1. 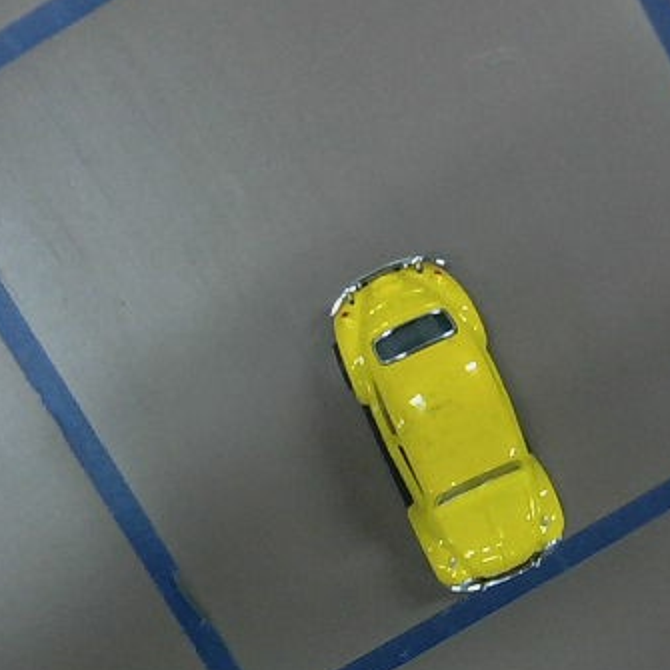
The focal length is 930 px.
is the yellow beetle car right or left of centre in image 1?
right
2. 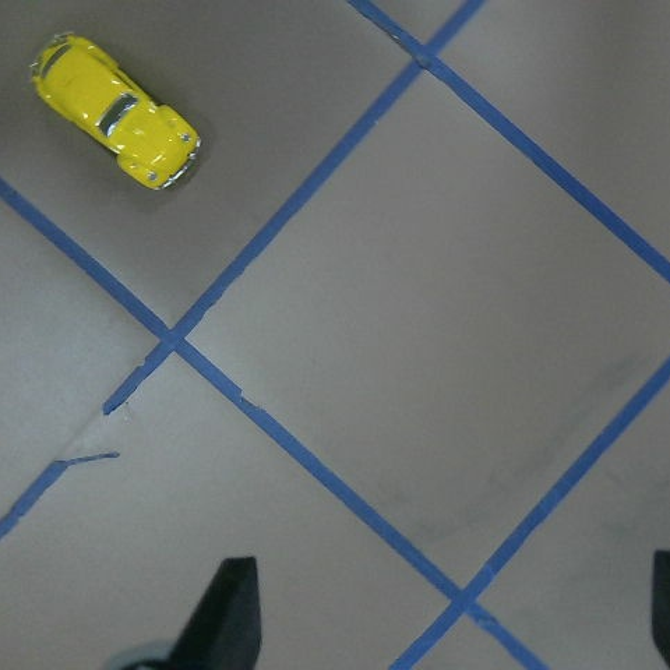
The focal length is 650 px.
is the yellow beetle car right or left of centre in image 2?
left
